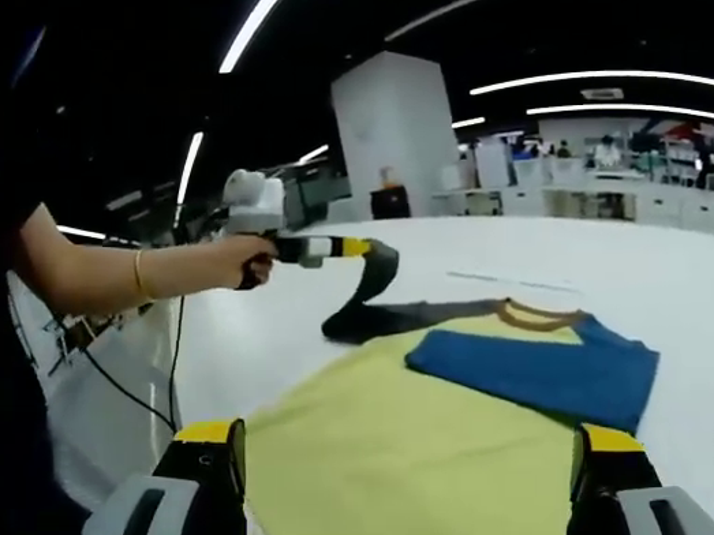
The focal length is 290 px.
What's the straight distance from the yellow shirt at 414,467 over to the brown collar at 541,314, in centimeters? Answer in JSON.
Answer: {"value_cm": 27.9}
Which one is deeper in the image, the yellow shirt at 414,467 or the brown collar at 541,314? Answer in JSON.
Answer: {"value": "brown collar"}
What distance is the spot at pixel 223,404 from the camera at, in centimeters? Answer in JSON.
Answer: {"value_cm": 34.4}
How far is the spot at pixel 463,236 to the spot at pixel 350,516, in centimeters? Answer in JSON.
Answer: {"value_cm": 82.9}
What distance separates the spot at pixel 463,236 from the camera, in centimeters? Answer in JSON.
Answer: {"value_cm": 85.9}
